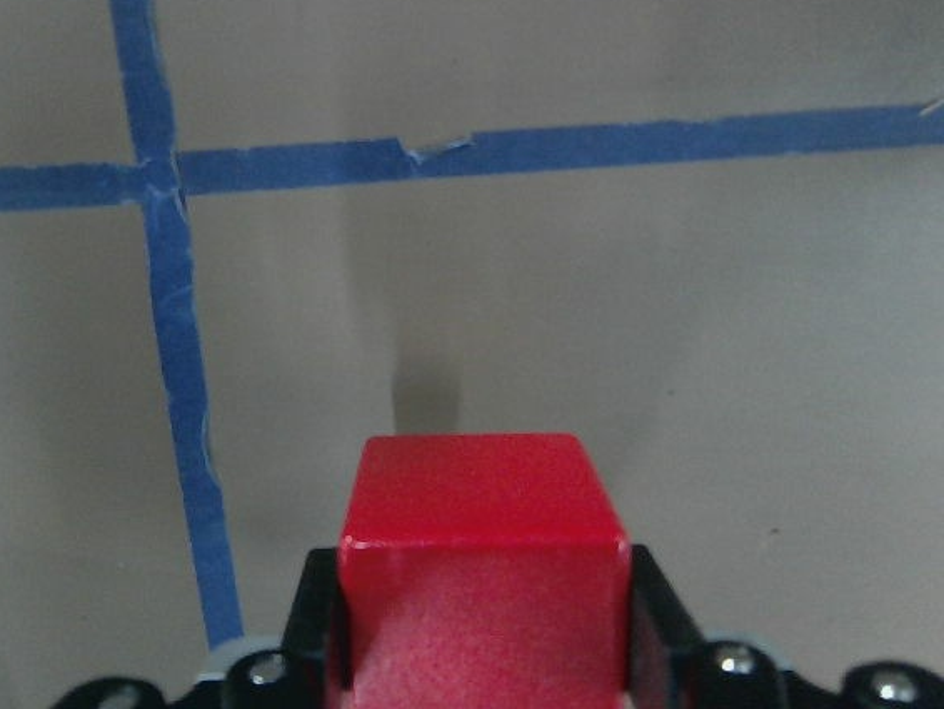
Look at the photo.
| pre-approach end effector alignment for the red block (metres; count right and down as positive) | (0.000, -0.020) |
